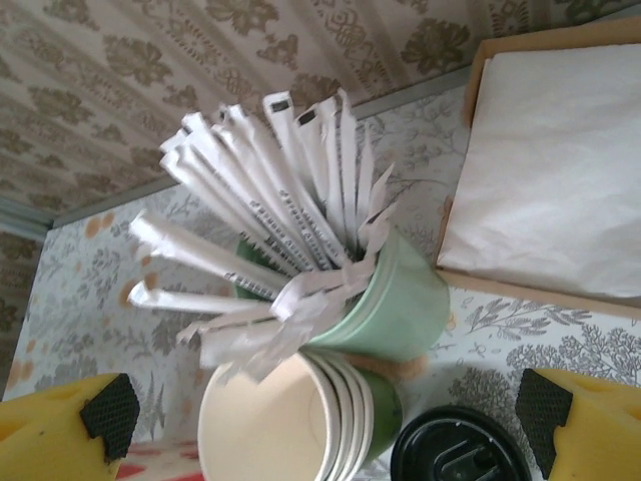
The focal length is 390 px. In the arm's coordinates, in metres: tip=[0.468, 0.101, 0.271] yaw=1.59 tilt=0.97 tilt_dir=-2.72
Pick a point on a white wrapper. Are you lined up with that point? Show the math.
White wrapper: pixel (172, 243)
Spot straight below the gripper: (488, 404)
Offset right in the picture ≈ -0.112 m
Offset up in the picture ≈ 0.078 m
Picture right, in the arm's axes = (cos(yaw), sin(yaw)) = (cos(1.59), sin(1.59)) = (-0.019, 1.000)
Picture up, in the arm's axes = (-sin(yaw), cos(yaw)) = (-1.000, -0.019)
Move = offset right × picture right + offset up × picture up = -0.112 × (-0.019, 1.000) + 0.078 × (-1.000, -0.019) = (-0.076, -0.113) m
Target = tip + move = (0.468, 0.101) + (-0.076, -0.113) = (0.392, -0.012) m
Distance to move = √((-0.076)² + (-0.113)²) = 0.136 m
Lined up (within 0.02 m)? 0.136 ≥ 0.02, so no
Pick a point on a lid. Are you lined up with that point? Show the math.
Lid: pixel (453, 443)
Spot straight below the gripper: (488, 404)
Offset right in the picture ≈ -0.025 m
Offset up in the picture ≈ -0.026 m
Picture right, in the arm's axes = (cos(yaw), sin(yaw)) = (cos(1.59), sin(1.59)) = (-0.019, 1.000)
Picture up, in the arm's axes = (-sin(yaw), cos(yaw)) = (-1.000, -0.019)
Move = offset right × picture right + offset up × picture up = -0.025 × (-0.019, 1.000) + (-0.026) × (-1.000, -0.019) = (0.026, -0.025) m
Target = tip + move = (0.468, 0.101) + (0.026, -0.025) = (0.494, 0.076) m
Distance to move = √(0.026² + (-0.025)²) = 0.036 m
Lined up (within 0.02 m)? 0.036 ≥ 0.02, so no
